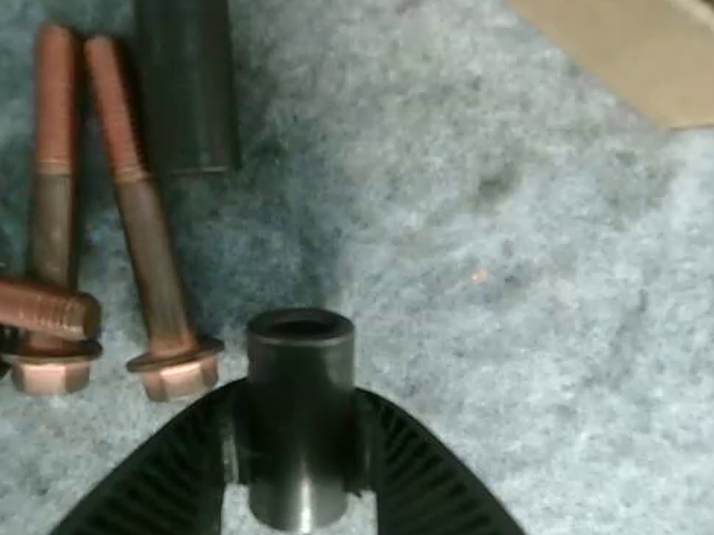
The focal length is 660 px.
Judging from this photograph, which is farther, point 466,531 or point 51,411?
point 51,411

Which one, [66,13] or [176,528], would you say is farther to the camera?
[66,13]

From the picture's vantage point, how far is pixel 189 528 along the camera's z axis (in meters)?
0.092

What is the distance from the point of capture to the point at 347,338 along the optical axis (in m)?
0.114

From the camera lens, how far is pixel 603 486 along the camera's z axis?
15.2 cm

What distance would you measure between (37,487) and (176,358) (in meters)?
0.053

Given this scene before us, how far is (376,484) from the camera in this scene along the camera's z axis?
0.345ft

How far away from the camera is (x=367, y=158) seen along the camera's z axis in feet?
0.464

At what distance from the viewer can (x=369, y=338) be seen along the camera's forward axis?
147 millimetres

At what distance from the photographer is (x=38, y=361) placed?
0.129 m

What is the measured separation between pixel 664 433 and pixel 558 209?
5.7cm

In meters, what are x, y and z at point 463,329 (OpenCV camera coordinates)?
(0.023, 0.014, 0.147)

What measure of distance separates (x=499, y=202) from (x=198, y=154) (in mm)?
64

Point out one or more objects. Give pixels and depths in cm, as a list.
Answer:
- black tubular sleeve [302, 369]: 11.1 cm

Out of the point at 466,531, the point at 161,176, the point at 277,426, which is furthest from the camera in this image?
the point at 161,176

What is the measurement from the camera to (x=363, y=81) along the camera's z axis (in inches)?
5.48

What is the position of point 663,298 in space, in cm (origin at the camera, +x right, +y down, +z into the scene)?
(6.6, 0.7, 14.5)

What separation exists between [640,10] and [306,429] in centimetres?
8.4
